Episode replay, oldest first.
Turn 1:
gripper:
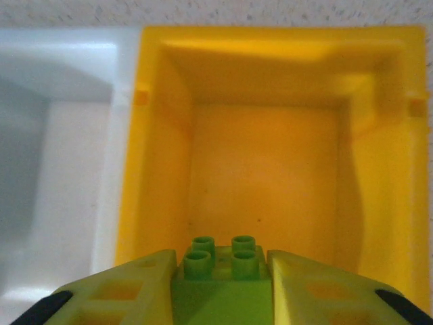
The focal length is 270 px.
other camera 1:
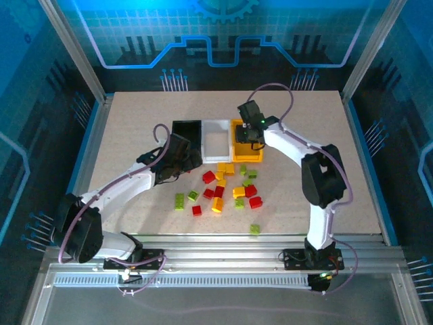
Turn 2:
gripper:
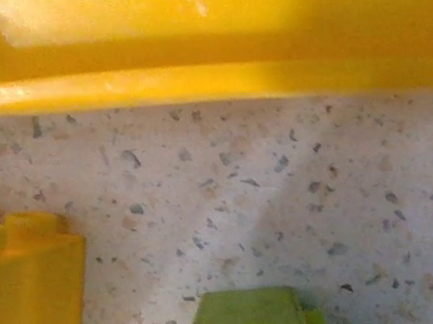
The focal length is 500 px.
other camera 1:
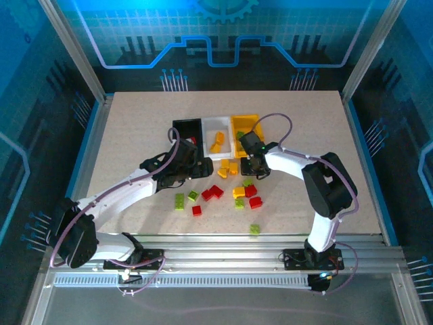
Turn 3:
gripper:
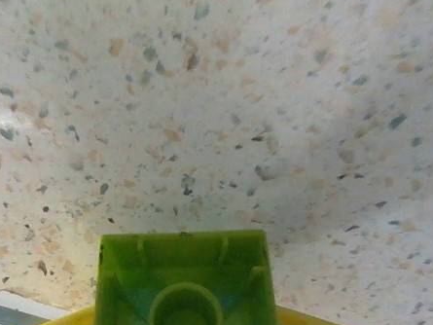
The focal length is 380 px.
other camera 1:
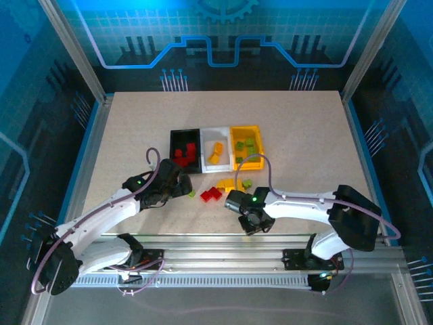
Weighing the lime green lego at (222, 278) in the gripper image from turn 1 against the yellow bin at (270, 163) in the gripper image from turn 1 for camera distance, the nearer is the lime green lego.
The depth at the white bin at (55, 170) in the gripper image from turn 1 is 0.201 metres.
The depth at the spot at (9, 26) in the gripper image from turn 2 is 0.067 metres.
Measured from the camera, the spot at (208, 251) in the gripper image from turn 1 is 0.094 metres away.
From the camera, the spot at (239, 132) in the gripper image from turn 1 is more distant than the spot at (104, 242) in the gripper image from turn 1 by 0.072 metres.
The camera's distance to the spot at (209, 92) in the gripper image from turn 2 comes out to 0.069 metres.
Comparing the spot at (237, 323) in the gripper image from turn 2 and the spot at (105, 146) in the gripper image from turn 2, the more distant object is the spot at (105, 146) in the gripper image from turn 2.
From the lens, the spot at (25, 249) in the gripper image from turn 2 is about 0.095 metres away.
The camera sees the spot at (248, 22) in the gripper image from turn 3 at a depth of 0.077 metres.
